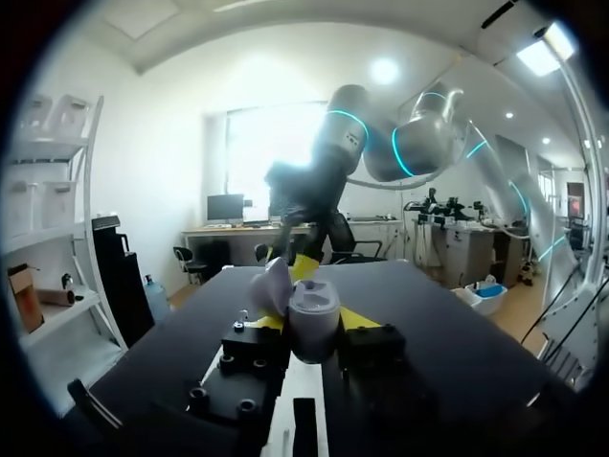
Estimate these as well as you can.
the point at (259, 232) depth from viewpoint: 203 centimeters
the case @ (313, 321)/the point at (211, 184) closer to camera: the case @ (313, 321)
sensor-to-point at (308, 329) distance: 8 centimeters
closer to viewer the point at (233, 173) vs the point at (191, 277): the point at (191, 277)
measured depth of the point at (189, 118): 208 centimeters
